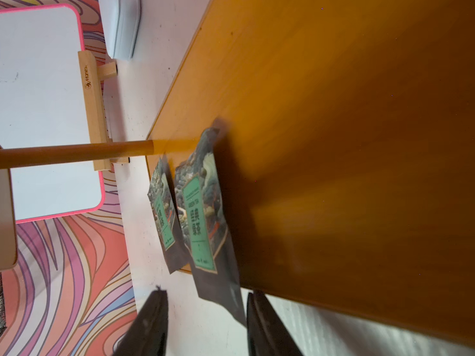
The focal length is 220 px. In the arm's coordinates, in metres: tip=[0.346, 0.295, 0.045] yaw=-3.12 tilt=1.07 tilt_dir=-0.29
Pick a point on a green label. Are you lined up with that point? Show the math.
Green label: pixel (200, 248)
Where the gripper would land if lowered straight down: (230, 296)
Offset right in the image ≈ -0.023 m
Offset up in the image ≈ 0.012 m
Image right, in the arm's axes = (cos(yaw), sin(yaw)) = (cos(-3.12), sin(-3.12)) = (-1.000, -0.022)
Image up, in the arm's axes = (-sin(yaw), cos(yaw)) = (0.022, -1.000)
Move = offset right × image right + offset up × image up = -0.023 × (-1.000, -0.022) + 0.012 × (0.022, -1.000) = (0.023, -0.011) m
Goal = tip + move = (0.346, 0.295) + (0.023, -0.011) = (0.369, 0.284) m
Distance to move = √(0.023² + (-0.011)²) = 0.025 m
Lined up (within 0.02 m)? 0.025 ≥ 0.02, so no
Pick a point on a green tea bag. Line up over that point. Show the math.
Green tea bag: pixel (177, 256)
Where the gripper would land if lowered straight down: (230, 296)
Offset right in the image ≈ -0.097 m
Offset up in the image ≈ -0.032 m (as if seen from straight overhead; perspective puts the point's pixel above the landing spot)
Image right, in the arm's axes = (cos(yaw), sin(yaw)) = (cos(-3.12), sin(-3.12)) = (-1.000, -0.022)
Image up, in the arm's axes = (-sin(yaw), cos(yaw)) = (0.022, -1.000)
Move = offset right × image right + offset up × image up = -0.097 × (-1.000, -0.022) + (-0.032) × (0.022, -1.000) = (0.096, 0.034) m
Goal = tip + move = (0.346, 0.295) + (0.096, 0.034) = (0.442, 0.329) m
Distance to move = √(0.096² + 0.034²) = 0.102 m
Lined up already (within 0.02 m)? 0.102 ≥ 0.02, so no
